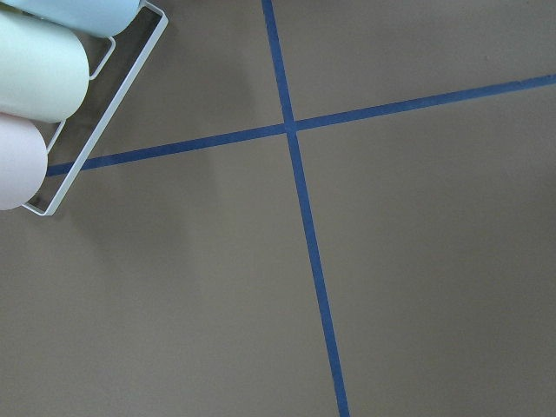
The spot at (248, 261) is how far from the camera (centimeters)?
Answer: 40.0 centimeters
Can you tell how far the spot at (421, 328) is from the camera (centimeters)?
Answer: 40.0 centimeters
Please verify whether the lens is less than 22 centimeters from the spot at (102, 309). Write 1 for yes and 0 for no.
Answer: 0
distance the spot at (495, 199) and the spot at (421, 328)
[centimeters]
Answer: 14.9 centimeters
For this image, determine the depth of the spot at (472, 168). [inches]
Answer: 15.9 inches
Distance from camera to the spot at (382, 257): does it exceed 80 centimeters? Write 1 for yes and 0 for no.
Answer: 0
